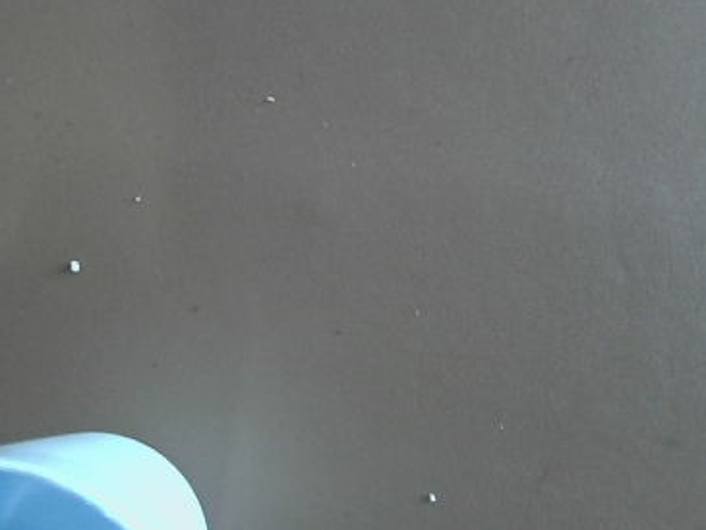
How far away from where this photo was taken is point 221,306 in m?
0.226

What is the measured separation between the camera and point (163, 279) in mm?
225

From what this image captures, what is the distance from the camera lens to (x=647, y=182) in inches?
9.07

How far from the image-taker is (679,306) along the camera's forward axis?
0.756 feet

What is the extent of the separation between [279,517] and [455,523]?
0.044 meters

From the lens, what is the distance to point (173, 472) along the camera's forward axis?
217 millimetres

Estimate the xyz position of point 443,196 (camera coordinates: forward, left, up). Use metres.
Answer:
(0.228, -0.023, 0.018)

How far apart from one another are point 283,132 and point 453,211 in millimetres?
48

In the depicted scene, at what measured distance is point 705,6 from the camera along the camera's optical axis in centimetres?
23.1

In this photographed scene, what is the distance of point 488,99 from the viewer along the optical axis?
22.9 cm

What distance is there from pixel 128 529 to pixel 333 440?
0.091 m

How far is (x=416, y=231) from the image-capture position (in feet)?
0.748

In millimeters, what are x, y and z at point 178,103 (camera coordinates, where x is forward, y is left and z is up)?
(226, 45, 42)

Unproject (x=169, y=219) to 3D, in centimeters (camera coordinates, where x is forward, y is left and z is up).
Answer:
(22.5, 4.7, 1.2)

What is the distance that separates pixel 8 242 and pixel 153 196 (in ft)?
0.128

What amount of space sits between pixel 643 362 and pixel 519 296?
1.35 inches

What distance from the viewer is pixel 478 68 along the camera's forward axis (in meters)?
0.229
